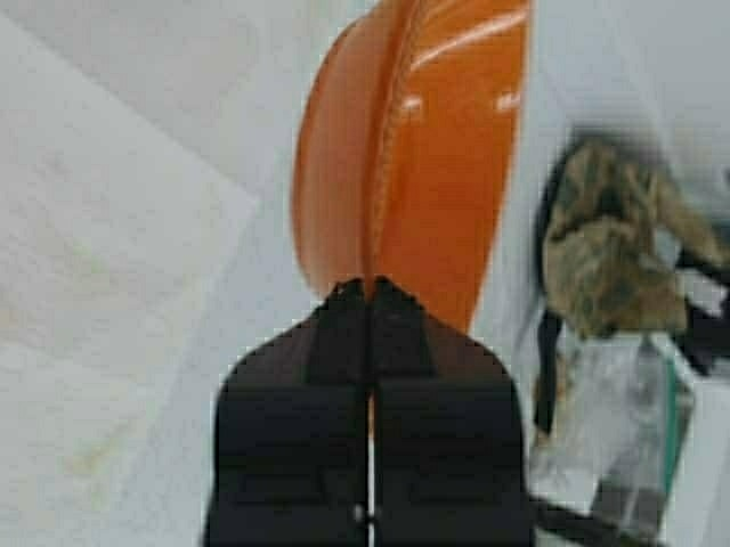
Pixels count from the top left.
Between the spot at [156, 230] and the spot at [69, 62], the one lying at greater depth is the spot at [156, 230].
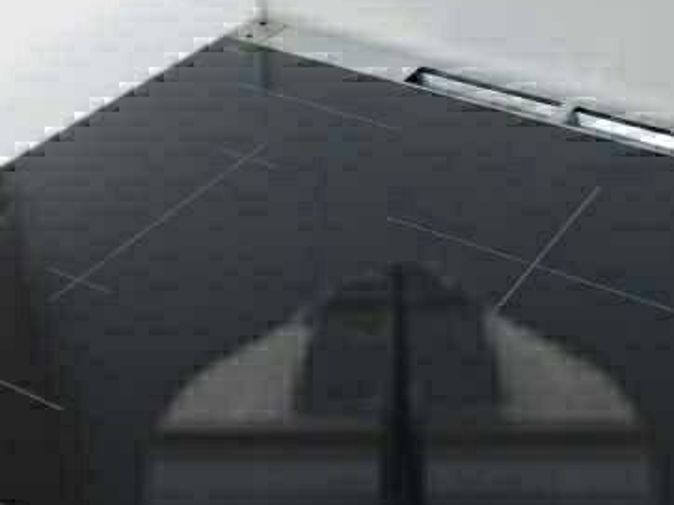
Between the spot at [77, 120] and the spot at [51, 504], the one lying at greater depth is the spot at [77, 120].
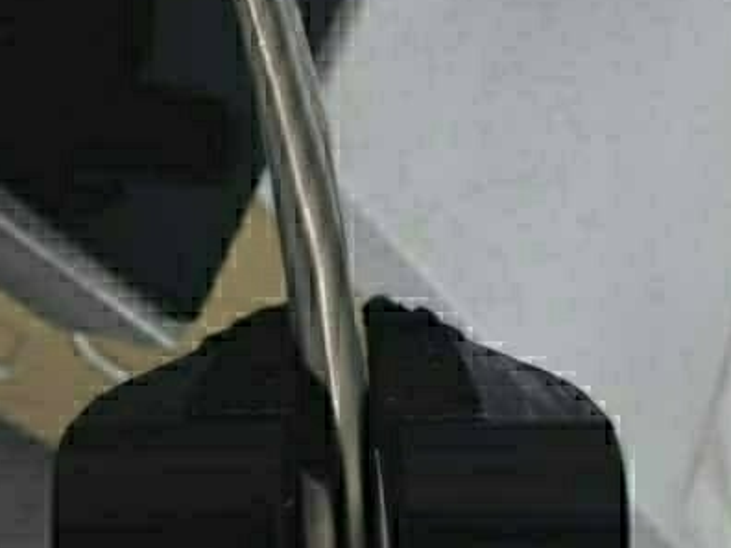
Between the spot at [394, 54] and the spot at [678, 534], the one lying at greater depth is the spot at [678, 534].
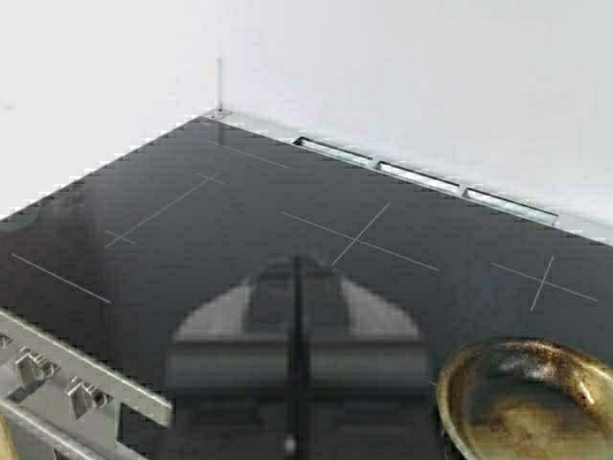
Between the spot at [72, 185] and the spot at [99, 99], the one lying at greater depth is the spot at [99, 99].
